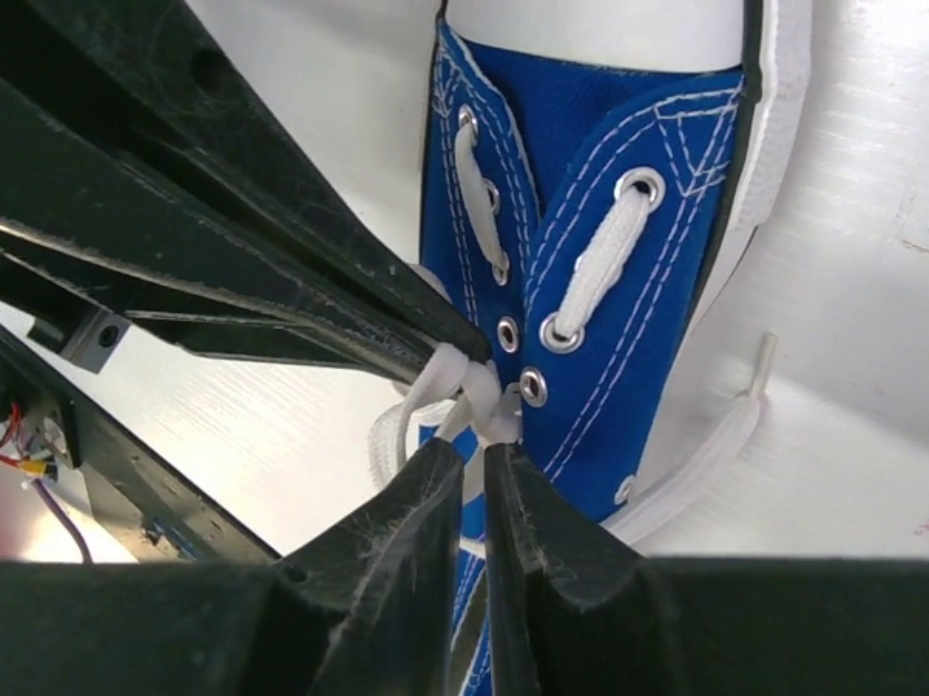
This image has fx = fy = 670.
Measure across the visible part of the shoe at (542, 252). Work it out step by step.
Actual size ≈ 8.4 cm
Edge pixels: (422, 246), (736, 262)
Apparent size = √((736 − 422)² + (262 − 246)²) = 314 px
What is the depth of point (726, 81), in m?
0.121
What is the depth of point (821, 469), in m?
0.174
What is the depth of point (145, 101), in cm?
11.0
